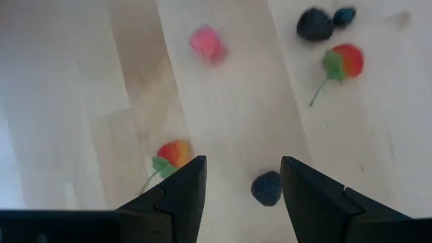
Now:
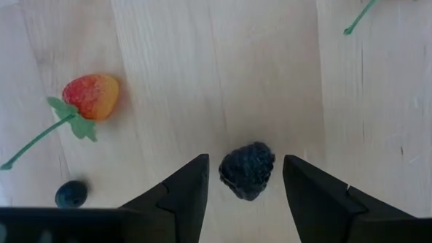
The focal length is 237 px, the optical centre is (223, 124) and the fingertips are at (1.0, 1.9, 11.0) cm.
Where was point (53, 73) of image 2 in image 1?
[148, 142]
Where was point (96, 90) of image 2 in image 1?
[177, 149]
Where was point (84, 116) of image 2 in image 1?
[172, 164]
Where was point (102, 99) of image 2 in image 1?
[180, 154]
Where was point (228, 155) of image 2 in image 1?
[255, 180]
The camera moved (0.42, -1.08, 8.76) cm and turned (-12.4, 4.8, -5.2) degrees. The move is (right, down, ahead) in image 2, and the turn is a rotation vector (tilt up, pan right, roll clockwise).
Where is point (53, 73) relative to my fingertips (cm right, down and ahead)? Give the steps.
Same point in image 1: (148, 142)
Lens distortion: small
Corrected for the turn = (148, 142) rotated by (12.4, -4.8, 5.2) degrees = (126, 82)
Disparity in x = 126 - 53 = 73 px
Pixels from centre = 126 - 223 = -97 px
Depth = (focal length * move right - pixels from centre * move ahead) / disparity = (237 * 0.42 - (-97) * 8.76) / 73 = (99.54 - (-849.72)) / 73 = 949.26 / 73 = 13.0 cm
Right of the camera ≈ -9.5 cm
Down from the camera ≈ -2.9 cm
From the fingertips = (right, down, depth) - fingertips = (-9.5, -2.9, 13.0) - (1.0, 1.9, 11.0) = (-10.5, -4.8, 2.0) cm
Between the fingers? no
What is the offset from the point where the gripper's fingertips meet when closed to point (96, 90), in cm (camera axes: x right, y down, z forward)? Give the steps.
Same point in image 1: (177, 149)
Lens distortion: small
Corrected for the turn = (177, 149) rotated by (12.4, -4.8, 5.2) degrees = (156, 92)
Disparity in x = 156 - 96 = 60 px
Pixels from centre = 156 - 223 = -67 px
Depth = (focal length * move right - pixels from centre * move ahead) / disparity = (237 * 0.42 - (-67) * 8.76) / 60 = (99.54 - (-586.92)) / 60 = 686.46 / 60 = 11.4 cm
Right of the camera = (x - centre x) * depth / focal length = (96 - 223) * 11.4 / 237 = -6.1 cm
Down from the camera = (y - centre y) * depth / focal length = (90 - 124) * 11.4 / 237 = -1.6 cm
From the fingertips = (right, down, depth) - fingertips = (-6.1, -1.6, 11.4) - (1.0, 1.9, 11.0) = (-7.1, -3.5, 0.4) cm
Between the fingers? no
